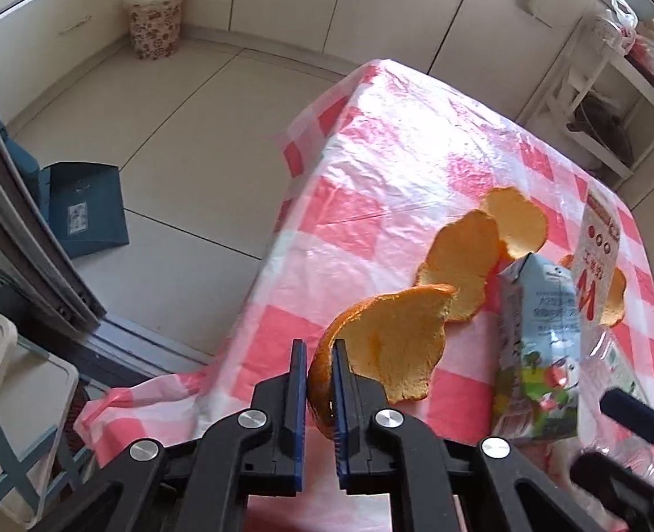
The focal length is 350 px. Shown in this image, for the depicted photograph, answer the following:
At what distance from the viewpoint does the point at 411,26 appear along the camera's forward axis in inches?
35.86

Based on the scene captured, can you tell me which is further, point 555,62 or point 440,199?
point 555,62

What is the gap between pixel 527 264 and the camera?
0.203 m

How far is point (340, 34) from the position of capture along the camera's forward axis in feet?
3.289

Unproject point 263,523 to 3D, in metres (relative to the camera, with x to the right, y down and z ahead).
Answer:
(-0.029, 0.124, 0.133)

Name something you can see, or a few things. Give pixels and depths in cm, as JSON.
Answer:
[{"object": "pink checked plastic cloth", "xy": [427, 148], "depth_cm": 31.9}]

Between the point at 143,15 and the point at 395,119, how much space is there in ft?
3.587

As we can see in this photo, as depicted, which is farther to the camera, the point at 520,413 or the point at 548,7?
the point at 548,7

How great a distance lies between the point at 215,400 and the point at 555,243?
34.2 cm

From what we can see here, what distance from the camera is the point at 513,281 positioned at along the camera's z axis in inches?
8.28

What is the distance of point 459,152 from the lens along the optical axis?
333 millimetres

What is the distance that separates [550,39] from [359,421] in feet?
4.078

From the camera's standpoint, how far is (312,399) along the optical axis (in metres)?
0.110

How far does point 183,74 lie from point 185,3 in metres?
0.347

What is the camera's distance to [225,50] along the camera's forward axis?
3.585 feet

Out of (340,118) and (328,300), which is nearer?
(328,300)

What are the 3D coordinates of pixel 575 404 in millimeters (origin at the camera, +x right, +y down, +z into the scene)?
(138, 76, 145)

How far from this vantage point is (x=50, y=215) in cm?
60.5
